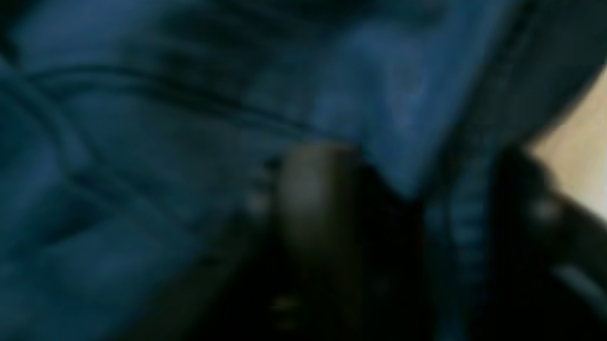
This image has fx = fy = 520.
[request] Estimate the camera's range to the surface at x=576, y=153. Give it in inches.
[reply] 3.8
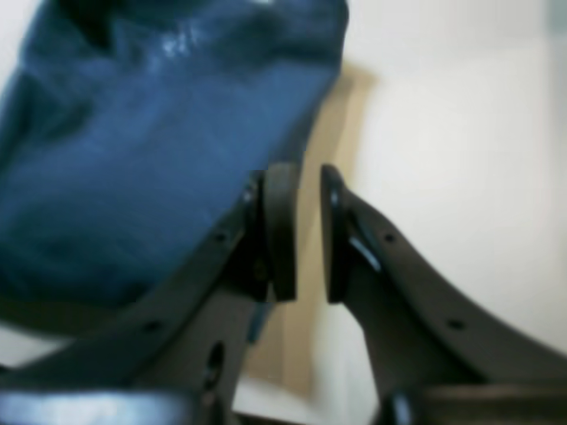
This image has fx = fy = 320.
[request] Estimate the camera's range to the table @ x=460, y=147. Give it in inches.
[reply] 8.5
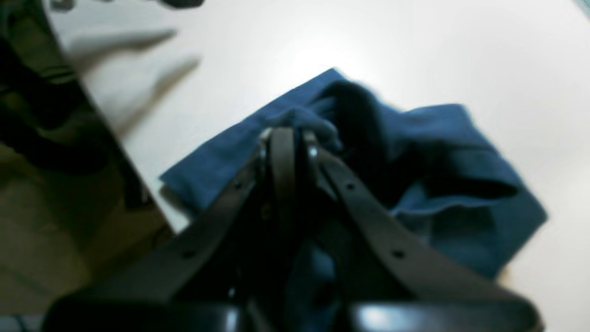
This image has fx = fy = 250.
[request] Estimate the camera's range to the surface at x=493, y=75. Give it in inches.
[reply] 10.6
